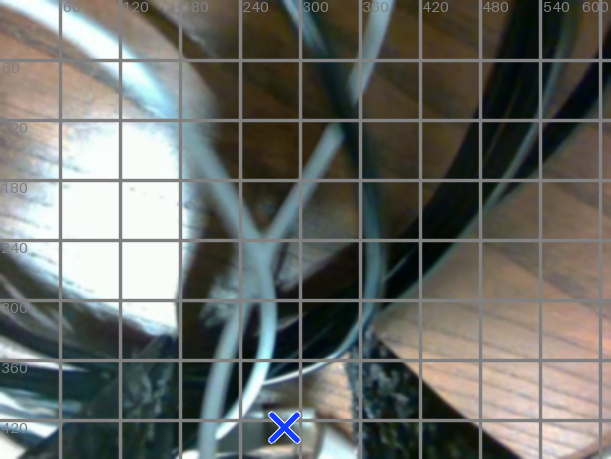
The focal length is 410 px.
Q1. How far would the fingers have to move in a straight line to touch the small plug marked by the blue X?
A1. 2.9 cm

